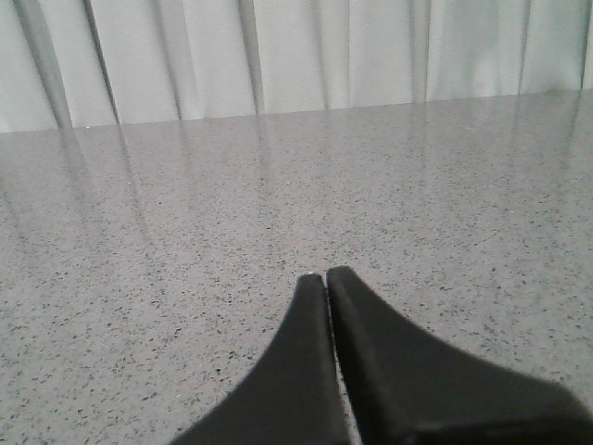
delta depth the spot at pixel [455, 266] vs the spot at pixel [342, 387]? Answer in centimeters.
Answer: Approx. 24.4 centimeters
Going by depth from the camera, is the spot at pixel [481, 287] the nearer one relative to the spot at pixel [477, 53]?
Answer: Yes
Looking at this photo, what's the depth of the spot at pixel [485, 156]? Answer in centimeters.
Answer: Approx. 49.8 centimeters
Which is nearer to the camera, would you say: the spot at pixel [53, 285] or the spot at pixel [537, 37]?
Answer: The spot at pixel [53, 285]
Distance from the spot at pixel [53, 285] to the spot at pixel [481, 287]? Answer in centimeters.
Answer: Approx. 28.9 centimeters
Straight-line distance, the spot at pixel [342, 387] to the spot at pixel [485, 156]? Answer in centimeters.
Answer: Approx. 48.9 centimeters
